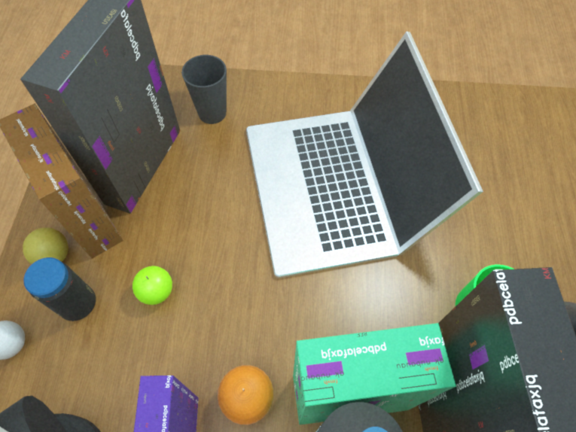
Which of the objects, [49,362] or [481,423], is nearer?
[481,423]

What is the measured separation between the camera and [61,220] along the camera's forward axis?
0.683 meters

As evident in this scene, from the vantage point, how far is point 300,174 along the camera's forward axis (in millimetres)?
873

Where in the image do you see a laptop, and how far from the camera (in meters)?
[361,173], 0.873 meters

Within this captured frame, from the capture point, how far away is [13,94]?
181.3 cm

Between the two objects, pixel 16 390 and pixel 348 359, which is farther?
pixel 16 390

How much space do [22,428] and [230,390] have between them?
24.8cm

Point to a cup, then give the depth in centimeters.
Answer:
(207,95), 85.9 centimeters

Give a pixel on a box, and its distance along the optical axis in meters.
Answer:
[59,181], 0.639 meters

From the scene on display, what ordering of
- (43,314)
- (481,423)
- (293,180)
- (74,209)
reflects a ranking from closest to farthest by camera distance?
(481,423) < (74,209) < (43,314) < (293,180)

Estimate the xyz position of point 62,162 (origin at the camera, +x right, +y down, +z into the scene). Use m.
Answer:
(-0.312, -0.075, 0.654)

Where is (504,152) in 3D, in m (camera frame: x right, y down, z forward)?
(0.416, -0.122, 0.915)

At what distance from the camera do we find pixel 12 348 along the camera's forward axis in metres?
0.691

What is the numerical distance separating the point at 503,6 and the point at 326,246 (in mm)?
1821

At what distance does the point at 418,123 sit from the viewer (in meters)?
0.761

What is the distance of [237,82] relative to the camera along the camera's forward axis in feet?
3.267

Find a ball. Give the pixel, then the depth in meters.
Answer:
(45, 244), 0.744 meters

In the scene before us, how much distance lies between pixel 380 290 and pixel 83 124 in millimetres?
514

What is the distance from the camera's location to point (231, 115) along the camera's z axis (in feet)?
3.126

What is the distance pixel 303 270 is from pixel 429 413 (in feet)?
0.921

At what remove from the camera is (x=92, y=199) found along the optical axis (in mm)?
690
